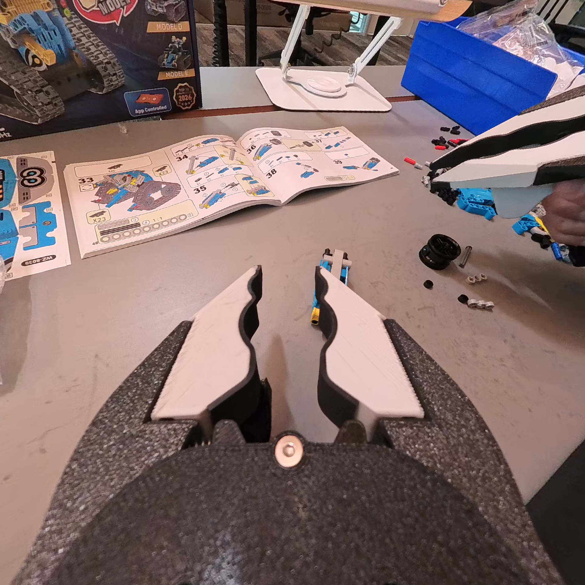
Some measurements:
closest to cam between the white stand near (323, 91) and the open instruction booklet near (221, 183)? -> the open instruction booklet
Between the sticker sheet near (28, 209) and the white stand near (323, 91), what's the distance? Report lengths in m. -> about 0.453 meters
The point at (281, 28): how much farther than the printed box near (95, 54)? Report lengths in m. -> about 2.739 meters
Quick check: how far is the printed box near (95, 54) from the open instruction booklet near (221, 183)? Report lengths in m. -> about 0.188 meters
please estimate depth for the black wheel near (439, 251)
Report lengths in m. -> about 0.230 meters
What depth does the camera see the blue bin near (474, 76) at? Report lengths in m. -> about 0.403 meters
